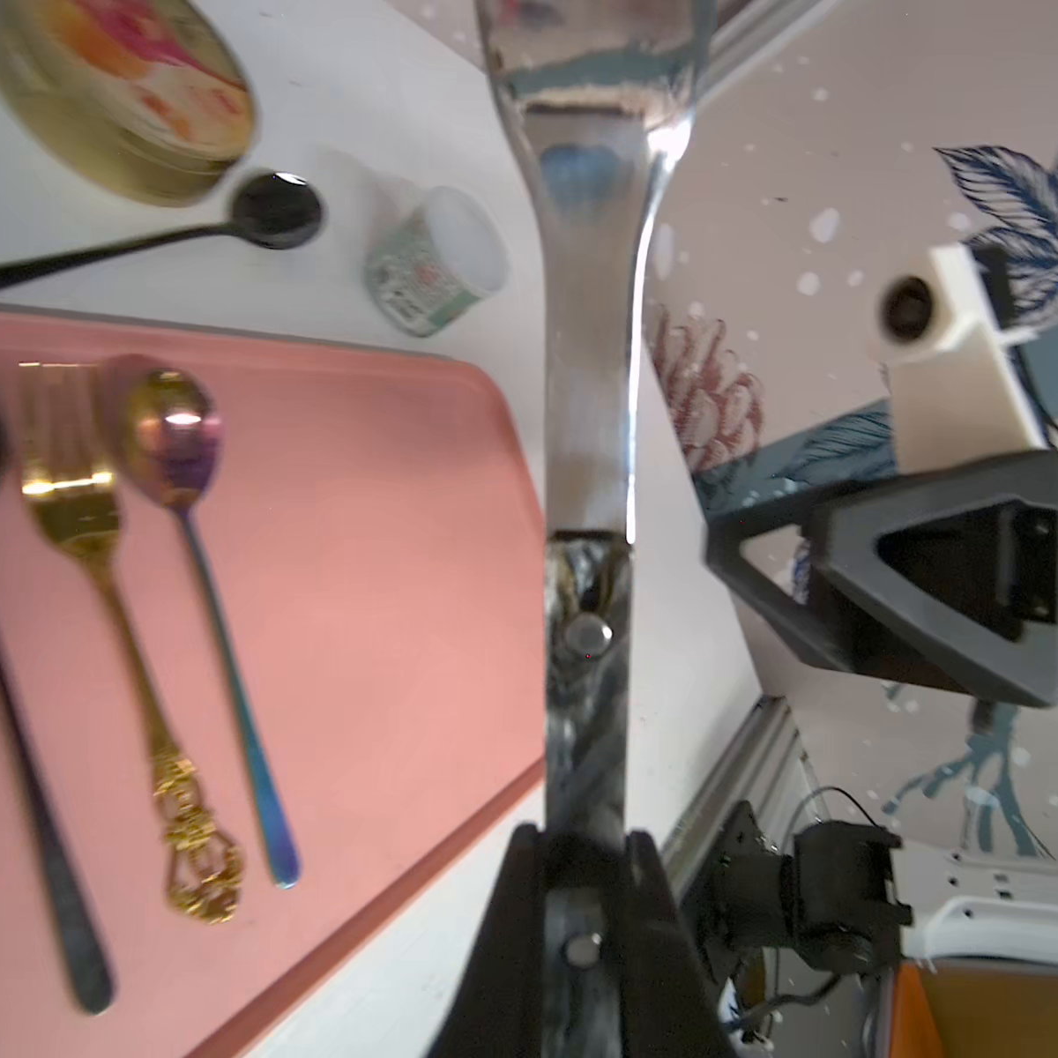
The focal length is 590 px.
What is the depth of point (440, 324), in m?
0.41
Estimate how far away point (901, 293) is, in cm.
19.7
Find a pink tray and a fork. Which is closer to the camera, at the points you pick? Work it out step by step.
Pink tray: at (365, 512), depth ≈ 33.8 cm
Fork: at (65, 472), depth ≈ 22.8 cm
Compare the depths: 22.8 < 33.8
Closer: fork
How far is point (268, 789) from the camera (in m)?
0.26
